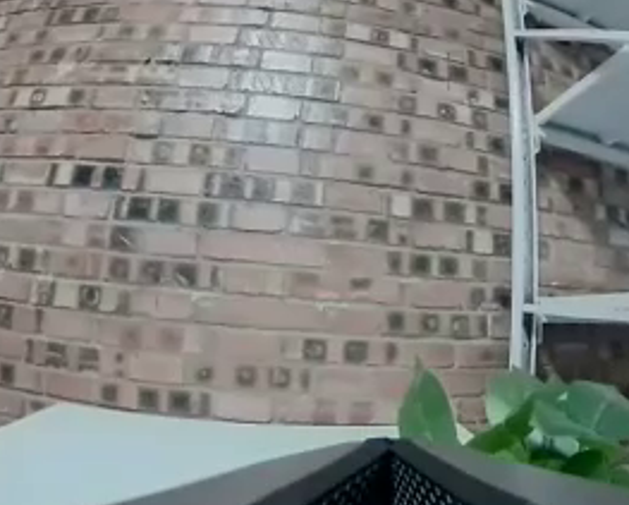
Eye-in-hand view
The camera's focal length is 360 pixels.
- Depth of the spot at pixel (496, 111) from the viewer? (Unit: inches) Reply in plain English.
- Seen from the camera, the spot at pixel (496, 111) lies at a depth of 29.8 in.
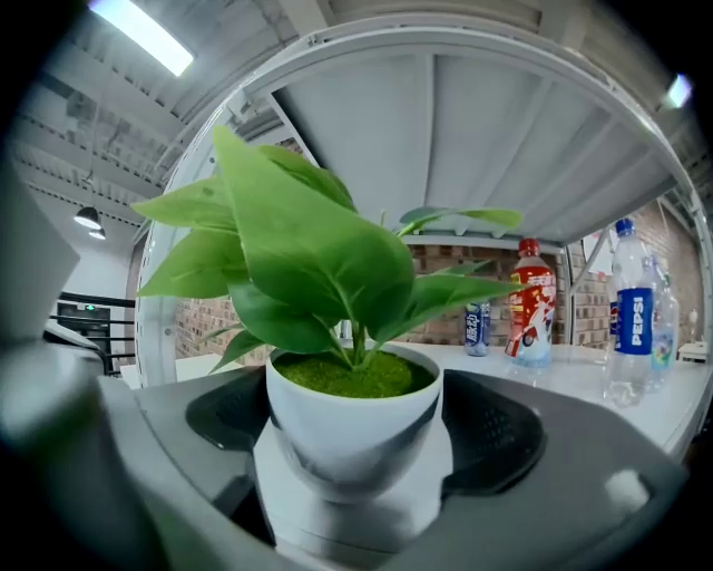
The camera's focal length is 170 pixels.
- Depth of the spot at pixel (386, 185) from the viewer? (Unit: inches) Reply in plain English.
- Seen from the camera, the spot at pixel (386, 185) lies at a depth of 14.5 in.
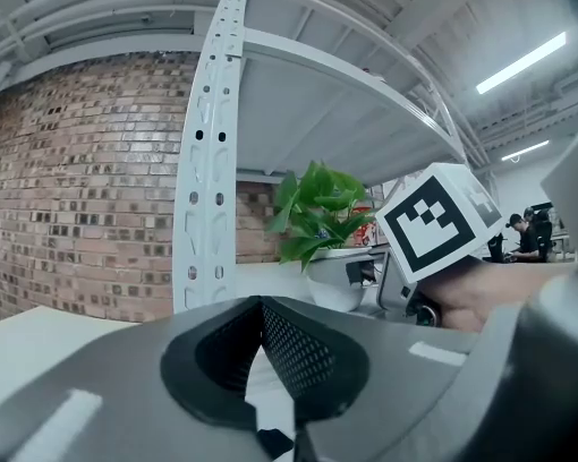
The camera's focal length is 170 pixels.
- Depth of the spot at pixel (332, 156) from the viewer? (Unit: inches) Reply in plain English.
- Seen from the camera, the spot at pixel (332, 156) lies at a depth of 24.6 in.
